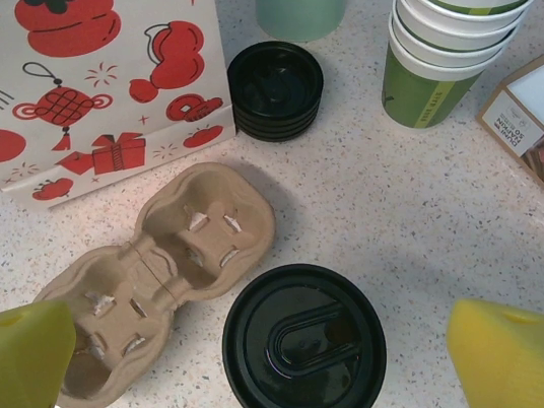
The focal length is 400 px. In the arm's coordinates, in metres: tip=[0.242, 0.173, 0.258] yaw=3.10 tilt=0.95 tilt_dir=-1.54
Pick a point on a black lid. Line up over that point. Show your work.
Black lid: at (304, 350)
Going straight down, the gripper lands at: (282, 354)
Gap right in the picture: about 0.012 m
Gap up in the picture: about 0.002 m
Picture right, in the arm's axes = (cos(yaw), sin(yaw)) = (cos(3.10), sin(3.10)) = (-0.999, 0.042)
Picture up, in the arm's axes = (-sin(yaw), cos(yaw)) = (-0.042, -0.999)
Move = gap right * picture right + gap up * picture up = 0.012 * (-0.999, 0.042) + 0.002 * (-0.042, -0.999) = (-0.012, -0.001) m
Goal = tip + move = (0.242, 0.173) + (-0.012, -0.001) = (0.230, 0.172) m
Distance to move = sqrt((-0.012)^2 + (-0.001)^2) = 0.012 m
Lined up before moving (within 0.02 m)? 0.012 < 0.02, so yes
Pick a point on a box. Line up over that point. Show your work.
Box: at (528, 115)
Going straight down, the gripper lands at: (282, 354)
Gap right in the picture: about 0.206 m
Gap up in the picture: about 0.180 m
Picture right, in the arm's axes = (cos(yaw), sin(yaw)) = (cos(3.10), sin(3.10)) = (-0.999, 0.042)
Picture up, in the arm's axes = (-sin(yaw), cos(yaw)) = (-0.042, -0.999)
Move = gap right * picture right + gap up * picture up = 0.206 * (-0.999, 0.042) + 0.180 * (-0.042, -0.999) = (-0.213, -0.171) m
Goal = tip + move = (0.242, 0.173) + (-0.213, -0.171) = (0.029, 0.002) m
Distance to move = sqrt((-0.213)^2 + (-0.171)^2) = 0.273 m
Lined up before moving (within 0.02 m)? 0.273 >= 0.02, so no
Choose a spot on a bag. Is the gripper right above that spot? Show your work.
Bag: at (76, 76)
Going straight down, the gripper lands at: (282, 354)
Gap right in the picture: about -0.129 m
Gap up in the picture: about 0.167 m
Picture right, in the arm's axes = (cos(yaw), sin(yaw)) = (cos(3.10), sin(3.10)) = (-0.999, 0.042)
Picture up, in the arm's axes = (-sin(yaw), cos(yaw)) = (-0.042, -0.999)
Move = gap right * picture right + gap up * picture up = -0.129 * (-0.999, 0.042) + 0.167 * (-0.042, -0.999) = (0.122, -0.172) m
Goal = tip + move = (0.242, 0.173) + (0.122, -0.172) = (0.364, 0.001) m
Distance to move = sqrt(0.122^2 + (-0.172)^2) = 0.211 m
Lined up (within 0.02 m)? 0.211 >= 0.02, so no
